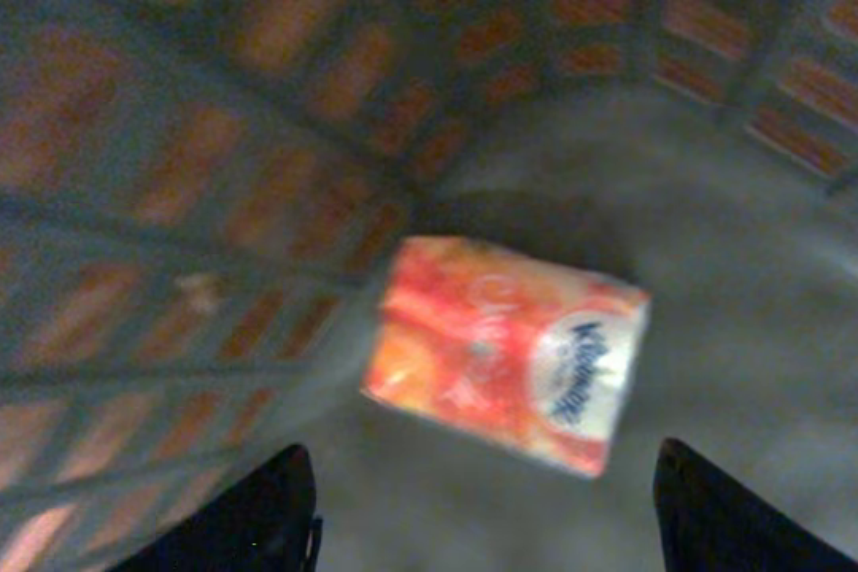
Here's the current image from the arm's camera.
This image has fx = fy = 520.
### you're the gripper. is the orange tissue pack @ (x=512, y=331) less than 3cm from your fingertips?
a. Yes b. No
b

